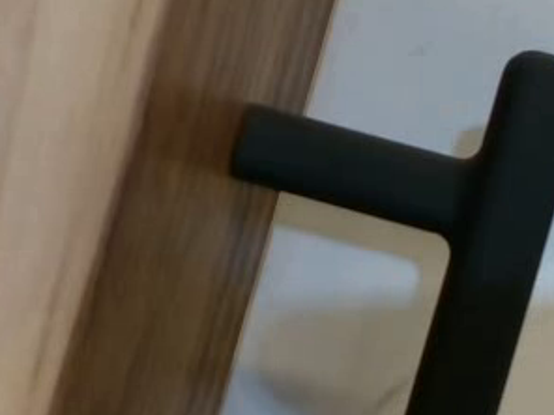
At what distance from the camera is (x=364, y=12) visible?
26.4cm

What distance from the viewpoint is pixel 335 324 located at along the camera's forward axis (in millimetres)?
256

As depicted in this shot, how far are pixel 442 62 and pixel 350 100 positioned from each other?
0.074ft

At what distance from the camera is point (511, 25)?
0.843ft

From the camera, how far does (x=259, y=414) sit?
25.7 cm

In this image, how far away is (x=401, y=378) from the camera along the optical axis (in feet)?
0.827

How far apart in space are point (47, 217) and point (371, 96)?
0.489ft

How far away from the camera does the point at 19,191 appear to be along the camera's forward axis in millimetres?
122

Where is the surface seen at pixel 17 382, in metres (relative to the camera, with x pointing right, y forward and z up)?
(-0.027, 0.122, -0.019)

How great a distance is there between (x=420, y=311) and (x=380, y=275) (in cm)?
1.2

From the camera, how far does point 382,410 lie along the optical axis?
252 mm

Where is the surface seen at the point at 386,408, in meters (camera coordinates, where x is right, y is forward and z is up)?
(0.024, 0.252, -0.045)

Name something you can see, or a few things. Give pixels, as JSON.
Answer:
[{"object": "black bar handle", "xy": [476, 318]}]

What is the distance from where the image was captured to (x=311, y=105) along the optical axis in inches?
10.38
